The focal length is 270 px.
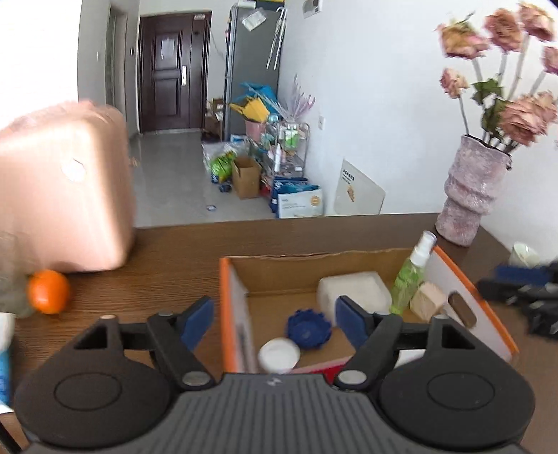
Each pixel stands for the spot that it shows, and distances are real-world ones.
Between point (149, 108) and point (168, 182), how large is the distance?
232.2 cm

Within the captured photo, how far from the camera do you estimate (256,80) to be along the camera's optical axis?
8.335 ft

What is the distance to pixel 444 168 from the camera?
2.641ft

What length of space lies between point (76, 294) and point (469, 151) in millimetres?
757

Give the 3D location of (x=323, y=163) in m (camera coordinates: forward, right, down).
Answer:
(1.740, 0.301, -0.423)

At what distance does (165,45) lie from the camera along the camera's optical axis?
10.745 ft

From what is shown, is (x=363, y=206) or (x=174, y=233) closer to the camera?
(x=174, y=233)

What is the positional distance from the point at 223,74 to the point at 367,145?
3.558 meters

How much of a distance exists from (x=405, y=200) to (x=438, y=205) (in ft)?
0.623

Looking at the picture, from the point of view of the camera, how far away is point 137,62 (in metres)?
3.262

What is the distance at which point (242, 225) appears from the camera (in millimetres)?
502

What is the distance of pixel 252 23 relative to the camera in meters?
2.150

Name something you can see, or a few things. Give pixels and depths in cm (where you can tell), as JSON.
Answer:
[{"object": "beige block", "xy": [429, 302], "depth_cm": 32.1}, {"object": "green spray bottle", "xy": [411, 271], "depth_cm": 30.6}, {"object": "pink suitcase", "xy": [59, 196], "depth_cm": 25.5}, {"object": "white plastic tub", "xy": [352, 289]}, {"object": "blue ribbed cap", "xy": [307, 329], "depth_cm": 29.4}, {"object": "orange-edged cardboard box", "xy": [440, 275], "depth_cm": 35.7}]

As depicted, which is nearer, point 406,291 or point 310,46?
point 406,291

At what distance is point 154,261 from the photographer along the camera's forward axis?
0.388 metres

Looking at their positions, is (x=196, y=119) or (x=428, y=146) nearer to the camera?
(x=428, y=146)

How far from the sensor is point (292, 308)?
0.341m

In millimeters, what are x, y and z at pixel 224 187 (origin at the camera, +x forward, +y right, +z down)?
(2305, -483, -349)
